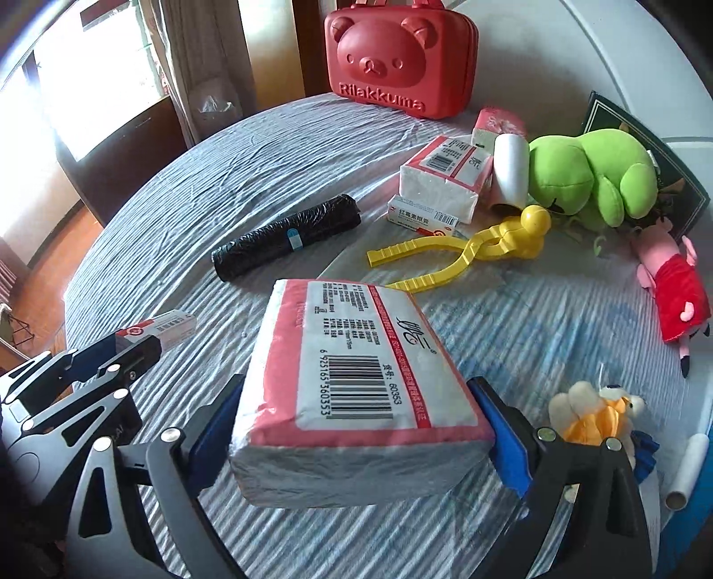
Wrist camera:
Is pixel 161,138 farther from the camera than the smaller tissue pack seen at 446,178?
Yes
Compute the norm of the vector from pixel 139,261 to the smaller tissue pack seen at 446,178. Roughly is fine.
Roughly 15 inches
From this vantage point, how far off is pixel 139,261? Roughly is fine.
Roughly 11 inches
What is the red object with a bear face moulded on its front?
It is a small Rilakkuma carrying case.
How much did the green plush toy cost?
Can't tell from the photo.
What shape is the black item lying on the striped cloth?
It is a long cylinder, like a roll.
